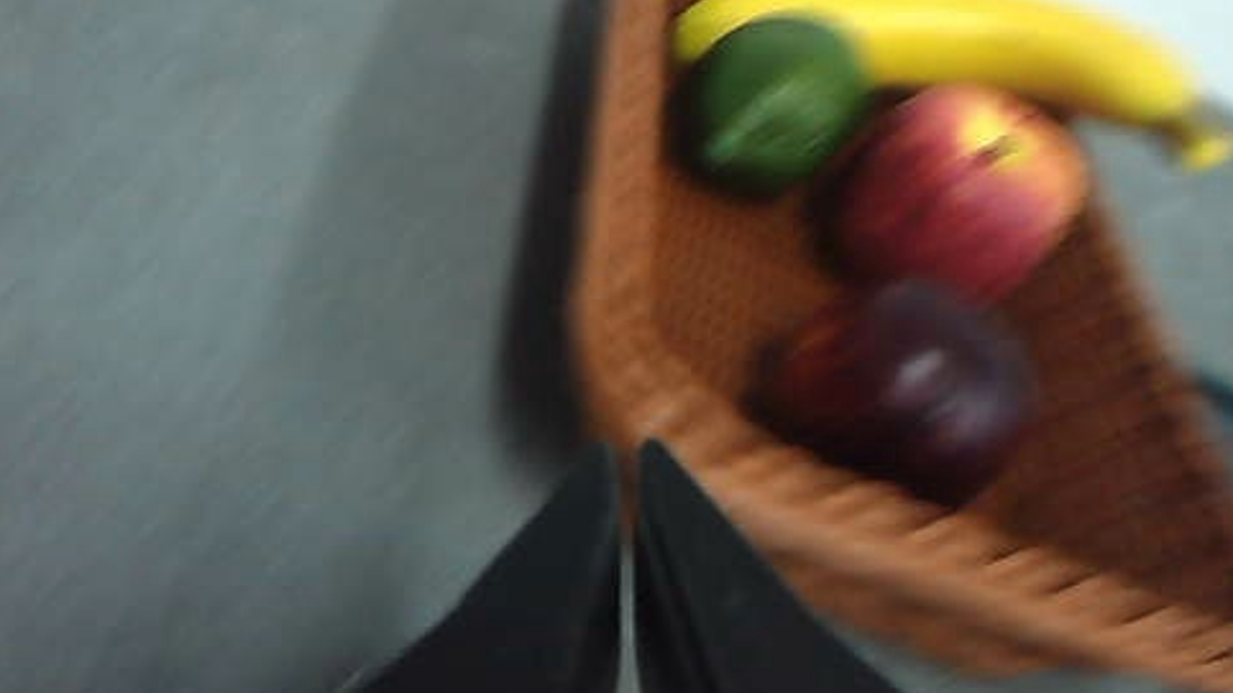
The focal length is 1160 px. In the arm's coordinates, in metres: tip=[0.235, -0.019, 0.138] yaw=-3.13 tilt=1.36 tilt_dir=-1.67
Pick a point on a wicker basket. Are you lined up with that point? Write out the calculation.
Wicker basket: at (993, 597)
Spot straight below the gripper: below the picture
Gap right in the picture ~ 0.116 m
Gap up in the picture ~ 0.068 m
Picture right, in the arm's axes = (cos(yaw), sin(yaw)) = (cos(-3.13), sin(-3.13)) = (-1.000, -0.012)
Picture up, in the arm's axes = (-sin(yaw), cos(yaw)) = (0.012, -1.000)
Move = gap right * picture right + gap up * picture up = 0.116 * (-1.000, -0.012) + 0.068 * (0.012, -1.000) = (-0.115, -0.069) m
Target = tip + move = (0.235, -0.019) + (-0.115, -0.069) = (0.120, -0.088) m
Length of the move = sqrt((-0.115)**2 + (-0.069)**2) = 0.134 m
Lined up (within 0.02 m)? 0.134 >= 0.02, so no
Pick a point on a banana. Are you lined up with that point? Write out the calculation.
Banana: at (968, 37)
Spot straight below the gripper: below the picture
Gap right in the picture ~ 0.156 m
Gap up in the picture ~ 0.302 m
Picture right, in the arm's axes = (cos(yaw), sin(yaw)) = (cos(-3.13), sin(-3.13)) = (-1.000, -0.012)
Picture up, in the arm's axes = (-sin(yaw), cos(yaw)) = (0.012, -1.000)
Move = gap right * picture right + gap up * picture up = 0.156 * (-1.000, -0.012) + 0.302 * (0.012, -1.000) = (-0.152, -0.304) m
Target = tip + move = (0.235, -0.019) + (-0.152, -0.304) = (0.083, -0.323) m
Length of the move = sqrt((-0.152)**2 + (-0.304)**2) = 0.340 m
Lined up (within 0.02 m)? 0.340 >= 0.02, so no
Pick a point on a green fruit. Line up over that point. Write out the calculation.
Green fruit: at (771, 95)
Spot straight below the gripper: below the picture
Gap right in the picture ~ 0.078 m
Gap up in the picture ~ 0.235 m
Picture right, in the arm's axes = (cos(yaw), sin(yaw)) = (cos(-3.13), sin(-3.13)) = (-1.000, -0.012)
Picture up, in the arm's axes = (-sin(yaw), cos(yaw)) = (0.012, -1.000)
Move = gap right * picture right + gap up * picture up = 0.078 * (-1.000, -0.012) + 0.235 * (0.012, -1.000) = (-0.075, -0.236) m
Target = tip + move = (0.235, -0.019) + (-0.075, -0.236) = (0.160, -0.255) m
Length of the move = sqrt((-0.075)**2 + (-0.236)**2) = 0.248 m
Lined up to begin with (within 0.02 m)? 0.248 >= 0.02, so no
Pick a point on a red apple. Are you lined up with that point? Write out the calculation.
Red apple: at (958, 182)
Spot straight below the gripper: below the picture
Gap right in the picture ~ 0.131 m
Gap up in the picture ~ 0.205 m
Picture right, in the arm's axes = (cos(yaw), sin(yaw)) = (cos(-3.13), sin(-3.13)) = (-1.000, -0.012)
Picture up, in the arm's axes = (-sin(yaw), cos(yaw)) = (0.012, -1.000)
Move = gap right * picture right + gap up * picture up = 0.131 * (-1.000, -0.012) + 0.205 * (0.012, -1.000) = (-0.129, -0.207) m
Target = tip + move = (0.235, -0.019) + (-0.129, -0.207) = (0.106, -0.226) m
Length of the move = sqrt((-0.129)**2 + (-0.207)**2) = 0.244 m
Lined up (within 0.02 m)? 0.244 >= 0.02, so no
